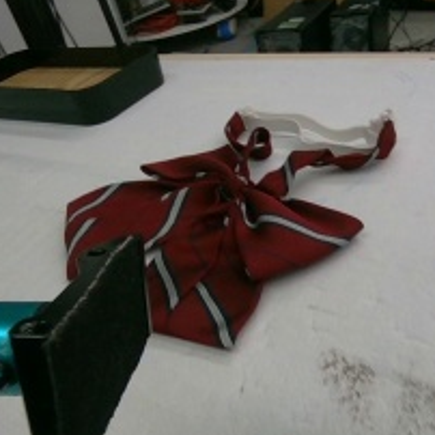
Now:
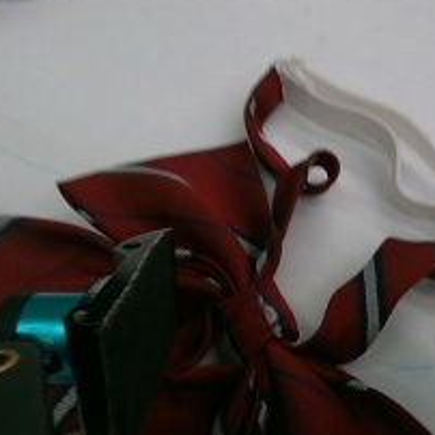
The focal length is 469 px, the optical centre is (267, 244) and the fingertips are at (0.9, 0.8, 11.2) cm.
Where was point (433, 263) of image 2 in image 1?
[312, 153]
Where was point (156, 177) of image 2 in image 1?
[186, 157]
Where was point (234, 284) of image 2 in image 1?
[223, 179]
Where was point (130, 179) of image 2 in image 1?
[174, 160]
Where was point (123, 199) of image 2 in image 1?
[172, 167]
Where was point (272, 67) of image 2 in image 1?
[236, 112]
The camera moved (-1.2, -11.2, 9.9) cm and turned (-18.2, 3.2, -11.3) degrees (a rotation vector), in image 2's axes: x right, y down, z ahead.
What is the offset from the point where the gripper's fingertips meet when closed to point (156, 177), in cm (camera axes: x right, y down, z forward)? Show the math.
Match in image 1: (186, 157)
Lens distortion: small
With the camera's turn undone = (186, 157) rotated by (18.2, -3.2, 11.3) degrees = (184, -34)
Disparity in y = -34 - 177 = -211 px
Pixels from centre = -34 - 244 = -278 px
Depth = (focal length × move down - pixels from centre × move ahead) / disparity = (469 × (-11.2) - (-278) × 9.9) / (-211) = (-5252.8 - (-2752.2)) / (-211) = -2500.6 / (-211) = 11.9 cm
Right of the camera = (x - centre x) × depth / focal length = (156 - 267) × 11.9 / 469 = -2.8 cm
Down from the camera = (y - centre y) × depth / focal length = (177 - 244) × 11.9 / 469 = -1.7 cm
Offset = (right, down, depth) - fingertips = (-2.8, -1.7, 11.9) - (0.9, 0.8, 11.2) = (-3.7, -2.5, 0.7) cm
Between the fingers? no
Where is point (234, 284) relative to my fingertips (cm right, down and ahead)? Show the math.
Match in image 1: (223, 179)
Lens distortion: small
With the camera's turn undone = (223, 179) rotated by (18.2, -3.2, 11.3) degrees = (221, 3)
Disparity in y = 3 - 284 = -281 px
Pixels from centre = 3 - 244 = -241 px
Depth = (focal length × move down - pixels from centre × move ahead) / disparity = (469 × (-11.2) - (-241) × 9.9) / (-281) = (-5252.8 - (-2385.9)) / (-281) = -2866.9 / (-281) = 10.2 cm
Right of the camera = (x - centre x) × depth / focal length = (234 - 267) × 10.2 / 469 = -0.7 cm
Down from the camera = (y - centre y) × depth / focal length = (284 - 244) × 10.2 / 469 = 0.9 cm
Offset = (right, down, depth) - fingertips = (-0.7, 0.9, 10.2) - (0.9, 0.8, 11.2) = (-1.6, 0.1, -1.0) cm
Between the fingers? yes
